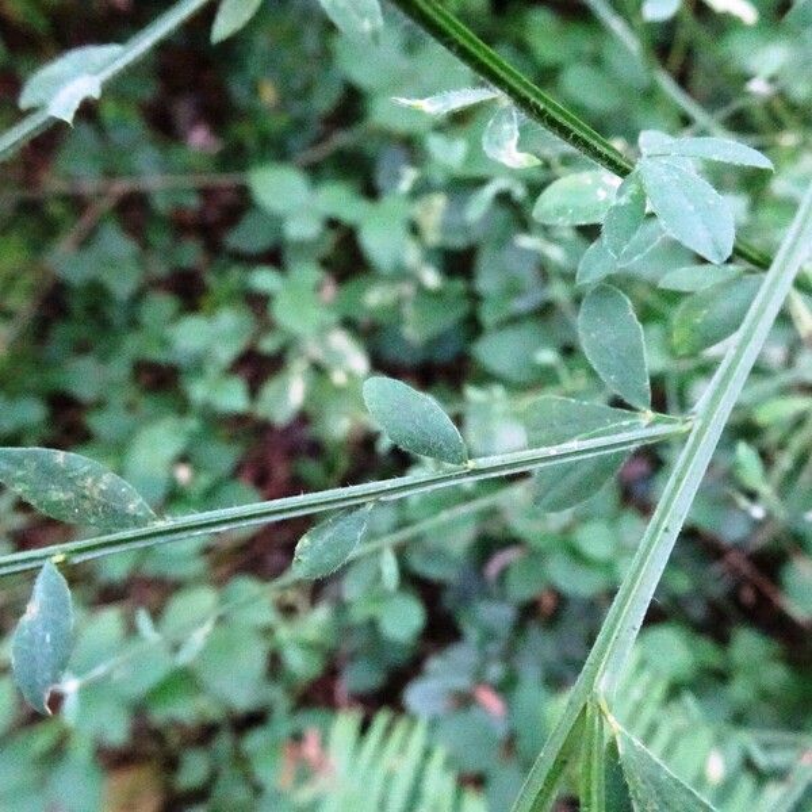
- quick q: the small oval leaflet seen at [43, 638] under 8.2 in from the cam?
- Yes
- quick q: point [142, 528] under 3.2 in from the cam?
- No
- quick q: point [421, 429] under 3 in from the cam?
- No
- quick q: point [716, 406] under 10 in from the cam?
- Yes
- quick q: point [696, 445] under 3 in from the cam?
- No
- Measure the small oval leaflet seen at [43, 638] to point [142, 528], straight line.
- ~1.2 cm
